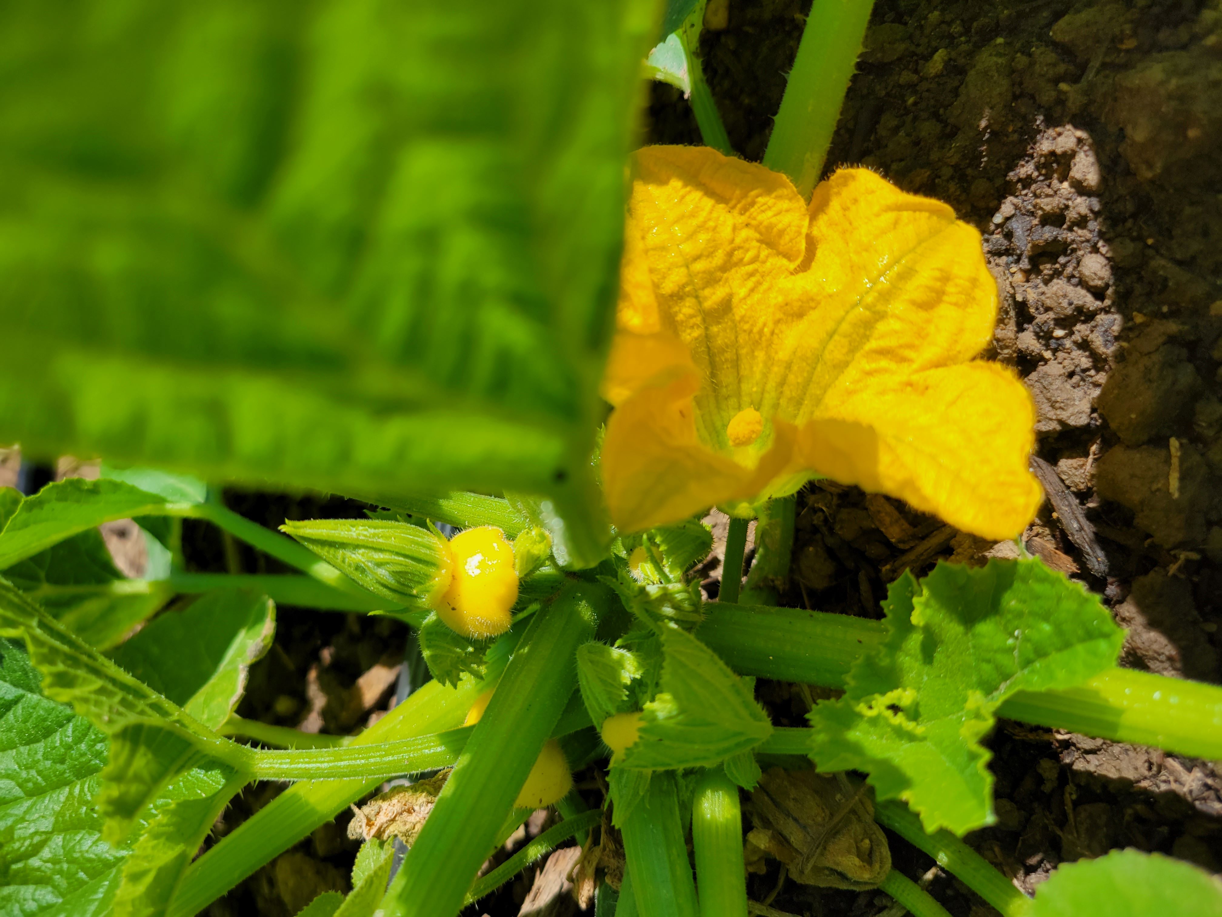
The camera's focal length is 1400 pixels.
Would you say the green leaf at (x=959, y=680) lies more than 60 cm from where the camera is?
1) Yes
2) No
2)
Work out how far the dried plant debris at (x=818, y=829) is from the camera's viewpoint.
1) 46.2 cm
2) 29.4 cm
1)
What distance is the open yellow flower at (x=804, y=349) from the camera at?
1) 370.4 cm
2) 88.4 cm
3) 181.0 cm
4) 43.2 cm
4)
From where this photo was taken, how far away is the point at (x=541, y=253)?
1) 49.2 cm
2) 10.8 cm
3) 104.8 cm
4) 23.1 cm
4)
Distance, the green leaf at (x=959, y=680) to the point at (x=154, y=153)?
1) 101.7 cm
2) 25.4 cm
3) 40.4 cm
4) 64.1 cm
2)
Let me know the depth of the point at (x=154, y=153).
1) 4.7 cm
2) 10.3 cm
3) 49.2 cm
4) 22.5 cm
4)
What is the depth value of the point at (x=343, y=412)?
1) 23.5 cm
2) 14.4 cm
1)
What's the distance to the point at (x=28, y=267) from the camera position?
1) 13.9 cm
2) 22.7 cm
2)
